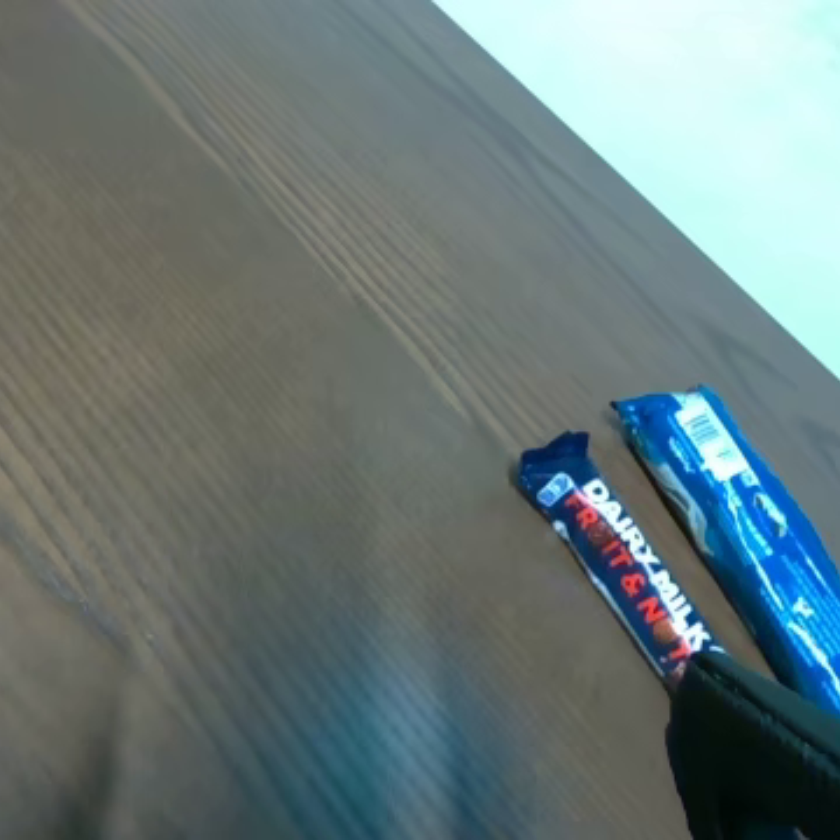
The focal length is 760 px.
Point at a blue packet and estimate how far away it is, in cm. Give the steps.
Pixel: (740, 516)
Edge pixels: (727, 593), (817, 536)
Apparent size = √((817 - 727)² + (593 - 536)²) = 107 px
Actual size ≈ 4.6 cm
Distance from the camera = focal length · actual size / apparent size = 760 · 4.6 / 107 = 32.7 cm
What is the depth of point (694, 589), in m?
0.338
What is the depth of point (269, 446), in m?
0.278
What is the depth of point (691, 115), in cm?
54.8
